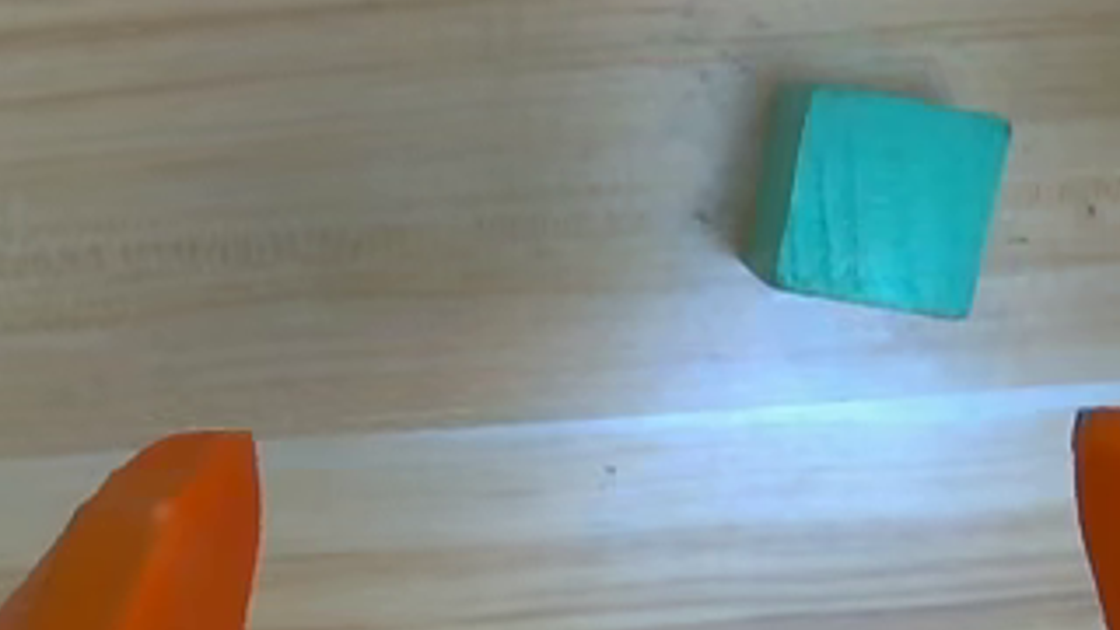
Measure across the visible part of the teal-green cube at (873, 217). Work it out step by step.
Actual size ≈ 4.0 cm
Endpoints: (858, 303), (896, 97)
Size in pixels = √((896 - 858)² + (303 - 97)²) = 209 px
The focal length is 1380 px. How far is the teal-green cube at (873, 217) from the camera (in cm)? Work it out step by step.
Distance from the camera = focal length · actual size / size in pixels = 1380 · 4.0 / 209 = 26.4 cm
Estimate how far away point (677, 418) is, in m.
0.32
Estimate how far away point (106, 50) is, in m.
0.30
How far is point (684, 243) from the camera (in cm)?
30.9
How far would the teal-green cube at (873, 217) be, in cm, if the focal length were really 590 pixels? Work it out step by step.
Distance from the camera = focal length · actual size / size in pixels = 590 · 4.0 / 209 = 11.3 cm
